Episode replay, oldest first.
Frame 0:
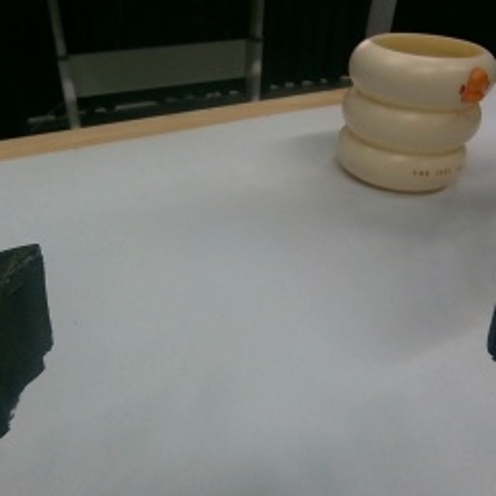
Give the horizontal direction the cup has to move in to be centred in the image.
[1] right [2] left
2
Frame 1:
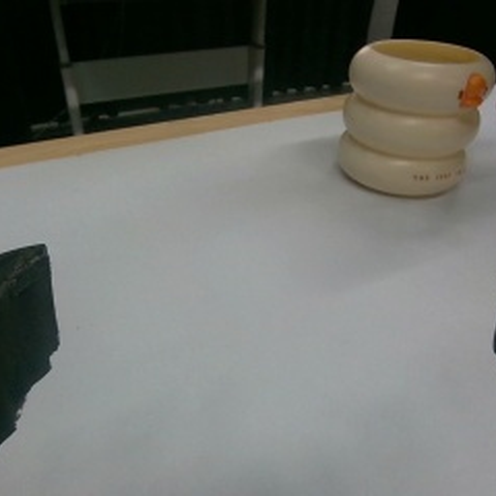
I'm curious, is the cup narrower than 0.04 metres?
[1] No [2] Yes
1
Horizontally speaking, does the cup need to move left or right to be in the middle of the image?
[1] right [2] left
2
